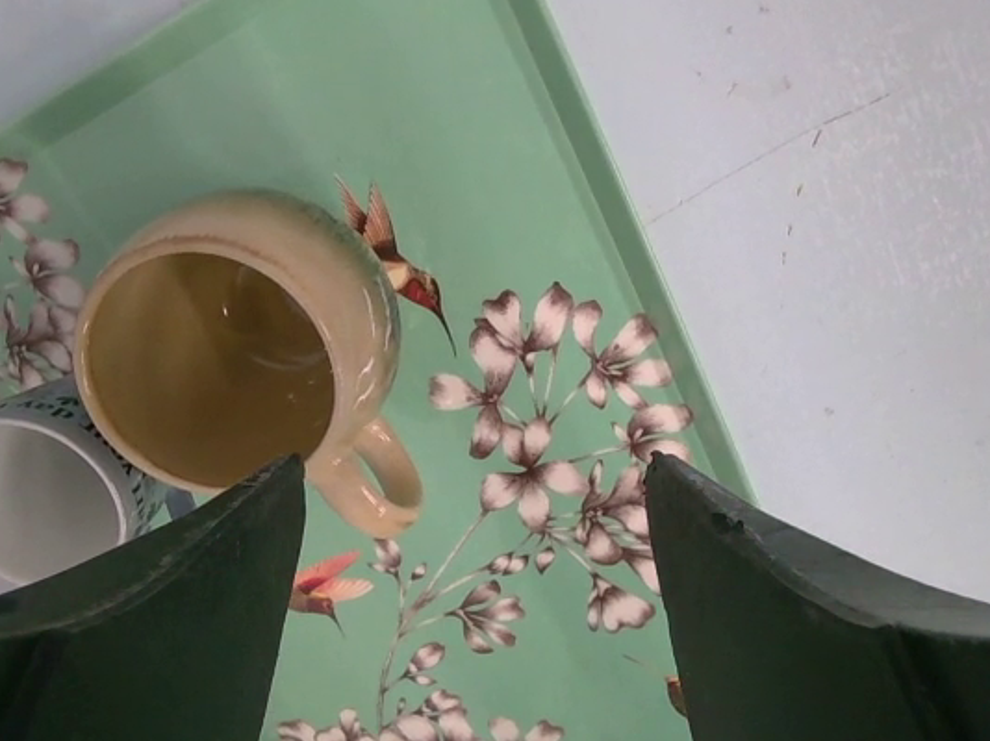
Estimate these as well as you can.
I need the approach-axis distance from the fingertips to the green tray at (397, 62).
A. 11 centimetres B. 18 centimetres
B
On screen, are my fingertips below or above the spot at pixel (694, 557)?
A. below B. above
B
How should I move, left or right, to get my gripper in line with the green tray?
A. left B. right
A
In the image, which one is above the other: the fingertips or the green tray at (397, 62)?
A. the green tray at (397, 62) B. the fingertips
A
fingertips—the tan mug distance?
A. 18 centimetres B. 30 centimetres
A
